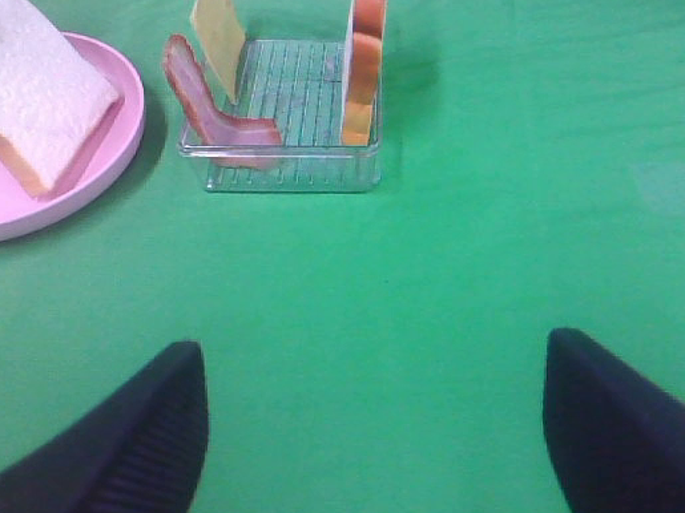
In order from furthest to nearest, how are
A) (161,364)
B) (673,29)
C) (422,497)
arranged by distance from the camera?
(673,29) → (422,497) → (161,364)

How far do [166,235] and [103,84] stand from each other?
146 mm

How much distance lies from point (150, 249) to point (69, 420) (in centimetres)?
11.5

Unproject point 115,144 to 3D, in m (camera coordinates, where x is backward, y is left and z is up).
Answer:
(-0.488, 0.165, 0.082)

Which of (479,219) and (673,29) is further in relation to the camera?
(673,29)

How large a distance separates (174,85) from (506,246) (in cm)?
23.9

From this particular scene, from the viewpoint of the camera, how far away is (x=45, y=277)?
43.2cm

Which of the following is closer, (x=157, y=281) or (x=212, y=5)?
(x=157, y=281)

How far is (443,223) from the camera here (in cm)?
44.1

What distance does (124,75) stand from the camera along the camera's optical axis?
1.689 feet

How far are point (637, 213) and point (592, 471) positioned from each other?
377 millimetres

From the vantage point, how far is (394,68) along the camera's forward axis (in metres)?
0.533

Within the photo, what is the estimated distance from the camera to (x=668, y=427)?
84mm

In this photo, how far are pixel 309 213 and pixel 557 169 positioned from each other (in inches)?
7.02

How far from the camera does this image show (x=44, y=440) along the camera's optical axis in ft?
1.219

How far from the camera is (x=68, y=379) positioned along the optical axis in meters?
0.391

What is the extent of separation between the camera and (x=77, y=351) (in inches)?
15.79

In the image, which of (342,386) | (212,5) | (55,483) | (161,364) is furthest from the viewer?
(212,5)

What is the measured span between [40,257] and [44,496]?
1.318 ft

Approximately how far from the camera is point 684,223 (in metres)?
0.431

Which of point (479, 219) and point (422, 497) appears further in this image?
point (479, 219)

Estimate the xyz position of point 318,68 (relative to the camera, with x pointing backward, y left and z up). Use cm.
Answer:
(-53.6, 2.0, 15.4)

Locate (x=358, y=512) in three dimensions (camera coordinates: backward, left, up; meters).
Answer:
(-0.342, -0.008, -0.126)
